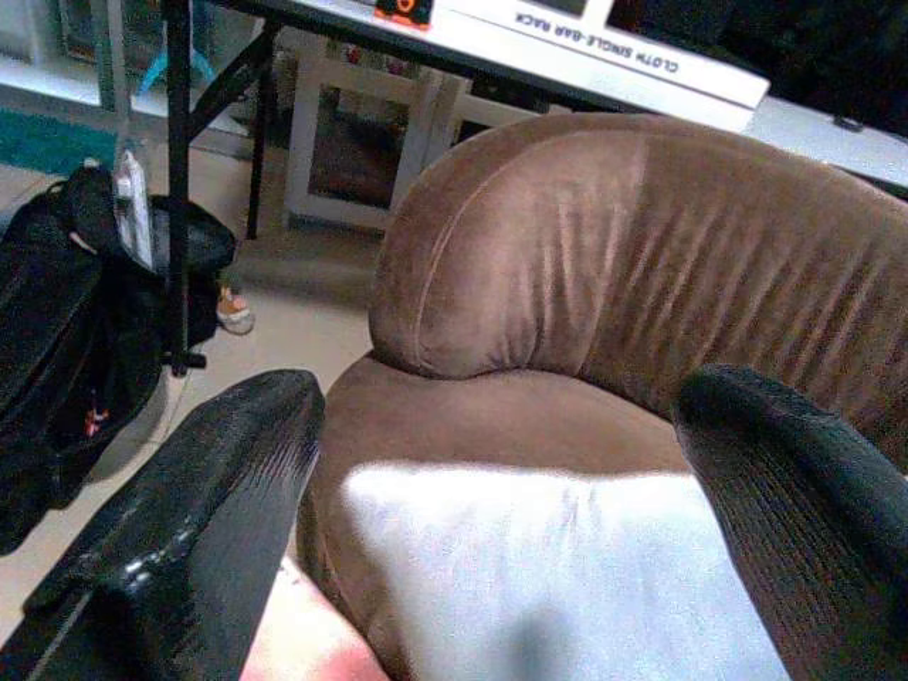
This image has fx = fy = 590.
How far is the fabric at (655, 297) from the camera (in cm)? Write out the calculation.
Actual size ≈ 39.6 cm
Endpoints: (635, 403), (690, 124)
Apparent size = sqrt((690 - 635)^2 + (403 - 124)^2) = 284 px
Depth = focal length * actual size / apparent size = 590 * 39.6 / 284 = 82.3 cm
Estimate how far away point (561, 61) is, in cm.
95.7
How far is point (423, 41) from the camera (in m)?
0.795
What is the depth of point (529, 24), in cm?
113.1
